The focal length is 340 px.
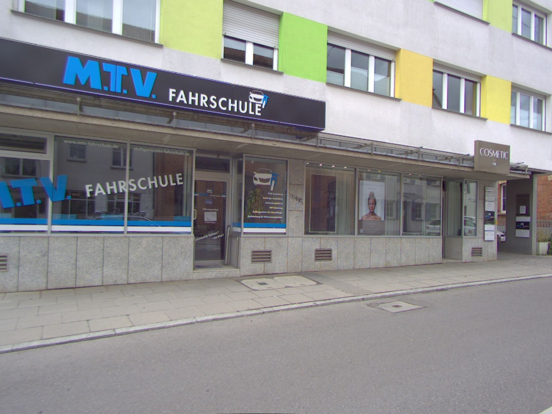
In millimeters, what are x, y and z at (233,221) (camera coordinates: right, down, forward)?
(-1030, 328, 8082)

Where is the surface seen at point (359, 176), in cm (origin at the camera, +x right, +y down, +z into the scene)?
(232, -82, 959)

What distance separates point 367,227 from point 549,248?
33.3 ft

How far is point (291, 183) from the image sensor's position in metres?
8.19

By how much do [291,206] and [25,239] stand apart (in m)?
5.39

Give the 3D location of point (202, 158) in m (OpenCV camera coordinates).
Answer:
(-1.81, -1.14, 8.25)

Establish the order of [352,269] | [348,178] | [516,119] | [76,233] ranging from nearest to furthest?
1. [76,233]
2. [352,269]
3. [348,178]
4. [516,119]

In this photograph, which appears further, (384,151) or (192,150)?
(384,151)

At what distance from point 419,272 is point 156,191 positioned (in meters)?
9.42

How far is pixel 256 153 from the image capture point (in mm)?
7867

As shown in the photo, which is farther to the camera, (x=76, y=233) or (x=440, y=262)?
(x=440, y=262)

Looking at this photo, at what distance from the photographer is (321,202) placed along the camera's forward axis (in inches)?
934

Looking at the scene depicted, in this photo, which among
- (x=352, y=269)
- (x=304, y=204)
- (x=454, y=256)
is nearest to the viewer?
(x=352, y=269)

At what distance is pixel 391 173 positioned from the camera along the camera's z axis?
1076 cm

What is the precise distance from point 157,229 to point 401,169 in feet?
22.7

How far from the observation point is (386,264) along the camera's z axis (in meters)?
9.57

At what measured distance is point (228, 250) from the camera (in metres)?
8.18

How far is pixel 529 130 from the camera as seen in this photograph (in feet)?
41.4

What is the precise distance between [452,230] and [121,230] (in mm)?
10594

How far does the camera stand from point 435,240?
34.6ft

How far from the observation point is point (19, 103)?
4.95 meters

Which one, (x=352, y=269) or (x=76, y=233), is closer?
(x=76, y=233)

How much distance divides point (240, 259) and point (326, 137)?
3.30 meters
